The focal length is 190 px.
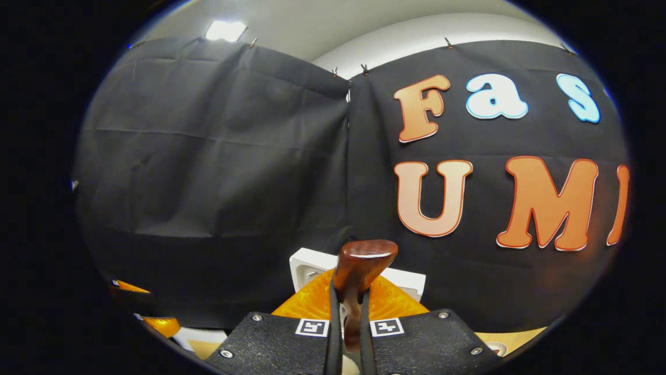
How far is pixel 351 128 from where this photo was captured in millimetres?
1111

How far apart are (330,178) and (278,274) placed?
0.625 metres

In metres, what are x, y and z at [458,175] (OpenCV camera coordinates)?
(0.444, -0.046, 0.562)

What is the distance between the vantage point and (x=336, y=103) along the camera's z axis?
1.057 meters

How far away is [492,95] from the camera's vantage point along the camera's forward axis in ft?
1.349

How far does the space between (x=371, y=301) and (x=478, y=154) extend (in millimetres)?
658

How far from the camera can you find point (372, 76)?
988mm

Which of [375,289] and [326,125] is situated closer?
[375,289]

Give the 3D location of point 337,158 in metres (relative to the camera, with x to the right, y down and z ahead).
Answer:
(0.027, -0.184, 1.056)

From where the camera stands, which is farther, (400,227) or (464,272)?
(400,227)

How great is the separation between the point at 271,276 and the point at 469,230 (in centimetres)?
84.0

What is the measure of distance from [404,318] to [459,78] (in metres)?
0.886

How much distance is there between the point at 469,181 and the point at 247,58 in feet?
3.805

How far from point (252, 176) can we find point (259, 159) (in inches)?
3.45

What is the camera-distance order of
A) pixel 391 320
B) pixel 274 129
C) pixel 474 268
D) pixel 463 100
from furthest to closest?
pixel 274 129
pixel 463 100
pixel 474 268
pixel 391 320

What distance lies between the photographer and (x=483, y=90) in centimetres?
43.8

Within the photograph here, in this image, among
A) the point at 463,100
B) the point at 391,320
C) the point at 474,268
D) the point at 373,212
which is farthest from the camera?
the point at 373,212

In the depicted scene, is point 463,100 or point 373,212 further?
point 373,212

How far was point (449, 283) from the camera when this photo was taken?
1.708 ft

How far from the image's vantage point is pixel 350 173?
109.0 centimetres

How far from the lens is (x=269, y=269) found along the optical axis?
2.442 feet

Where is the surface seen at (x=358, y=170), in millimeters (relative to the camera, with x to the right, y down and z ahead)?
(142, -107, 1039)

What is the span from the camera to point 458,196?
1.827 feet
